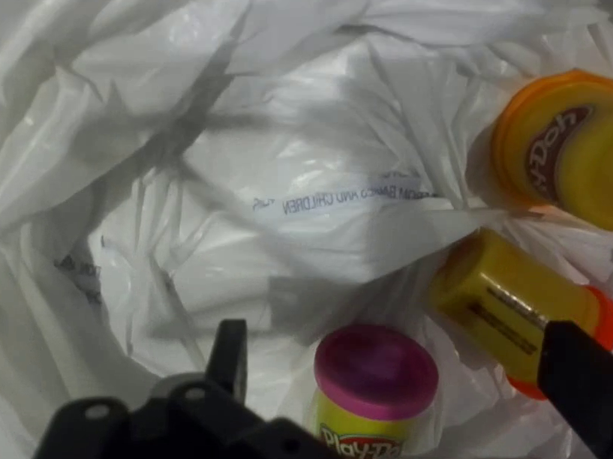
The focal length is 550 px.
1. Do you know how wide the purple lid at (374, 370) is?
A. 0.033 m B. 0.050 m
B
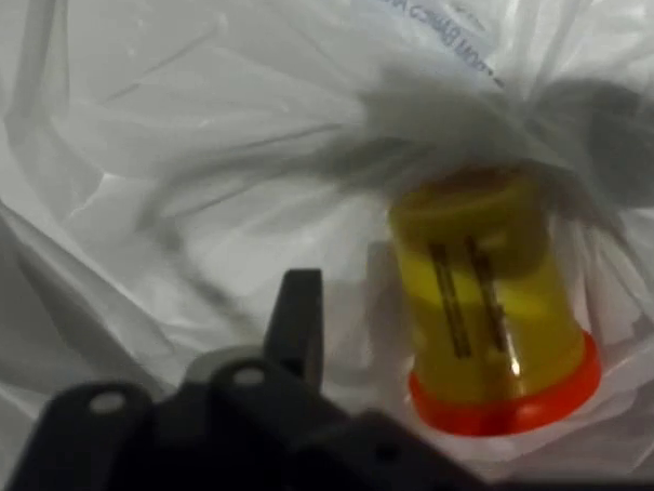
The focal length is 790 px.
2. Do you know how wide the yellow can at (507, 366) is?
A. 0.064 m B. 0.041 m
B
